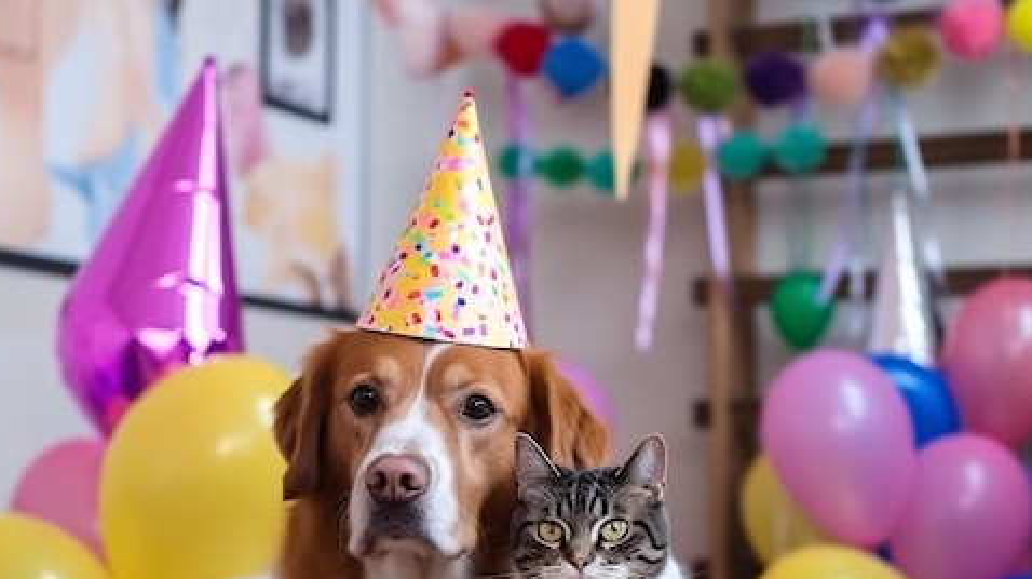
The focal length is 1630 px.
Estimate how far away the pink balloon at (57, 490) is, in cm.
293.4
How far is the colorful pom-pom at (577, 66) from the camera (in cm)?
385.0
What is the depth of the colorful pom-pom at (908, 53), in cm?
354.5
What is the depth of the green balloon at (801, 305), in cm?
375.4
